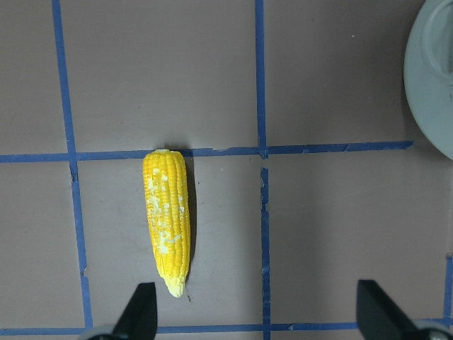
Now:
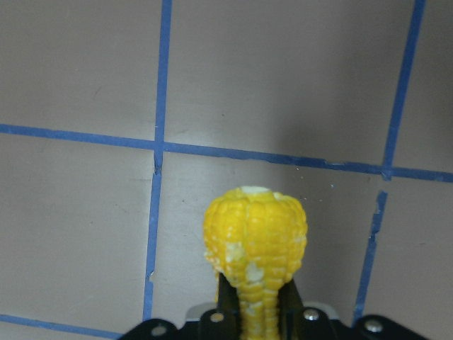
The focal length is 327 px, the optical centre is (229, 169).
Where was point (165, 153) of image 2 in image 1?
[78, 162]
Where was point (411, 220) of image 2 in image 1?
[292, 188]
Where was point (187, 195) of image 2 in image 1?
[103, 196]
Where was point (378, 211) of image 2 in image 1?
[263, 185]
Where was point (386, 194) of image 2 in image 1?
[266, 170]
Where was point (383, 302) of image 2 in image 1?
[284, 262]
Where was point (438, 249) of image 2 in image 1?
[319, 209]
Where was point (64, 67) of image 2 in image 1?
out of view
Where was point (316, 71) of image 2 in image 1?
[190, 77]
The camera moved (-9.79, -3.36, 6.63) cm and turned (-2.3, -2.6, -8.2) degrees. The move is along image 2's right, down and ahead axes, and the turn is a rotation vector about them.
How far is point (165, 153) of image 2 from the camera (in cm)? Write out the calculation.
In image 1: (78, 162)
Lens distortion: small
Without the rotation = (78, 162) rotated by (2.3, 2.6, 8.2) degrees = (99, 129)
Shift in x = 99 - 165 = -66 px
Pixels from centre = 99 - 229 = -130 px
Depth = (focal length × move right - pixels from centre × move ahead) / shift = (327 × (-9.79) - (-130) × 6.63) / (-66) = (-3201.33 - (-861.9)) / (-66) = -2339.43 / (-66) = 35.4 cm
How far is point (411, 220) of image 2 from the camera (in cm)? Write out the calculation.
In image 1: (292, 188)
Lens distortion: small
Without the rotation = (292, 188) rotated by (2.3, 2.6, 8.2) degrees = (305, 185)
Shift in x = 305 - 411 = -106 px
Pixels from centre = 305 - 229 = 76 px
Depth = (focal length × move right - pixels from centre × move ahead) / shift = (327 × (-9.79) - 76 × 6.63) / (-106) = (-3201.33 - 503.88) / (-106) = -3705.21 / (-106) = 35.0 cm
